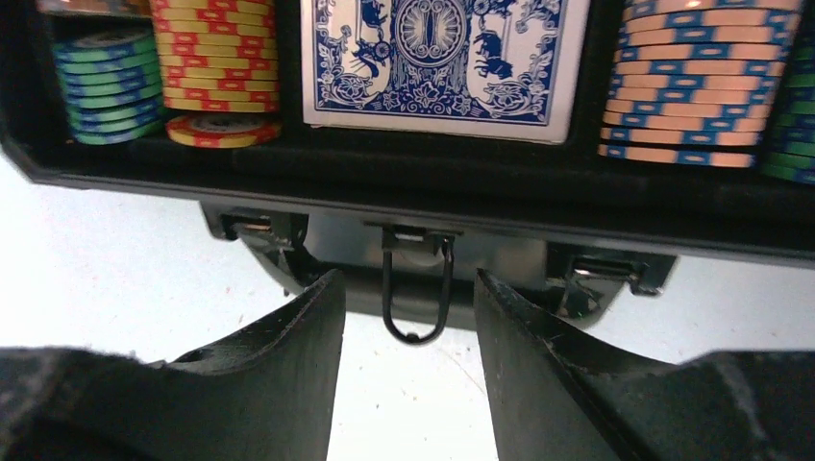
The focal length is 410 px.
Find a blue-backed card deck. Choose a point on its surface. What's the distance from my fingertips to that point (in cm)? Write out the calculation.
Where the fingertips would meet: pixel (409, 279), depth ≈ 14.9 cm
Blue-backed card deck: pixel (439, 66), depth ≈ 13.2 cm
Ahead = object depth − fingertip depth = 13.2 − 14.9 = -1.7 cm
Right of the fingertips ≈ 1.0 cm
Down from the fingertips ≈ -7.0 cm
Total distance = √(ahead² + right² + down²) = √((-1.7)² + 1.0² + (-7.0)²) = 7.3 cm
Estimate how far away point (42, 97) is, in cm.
15.7
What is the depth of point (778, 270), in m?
0.153
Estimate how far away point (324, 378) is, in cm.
10.9
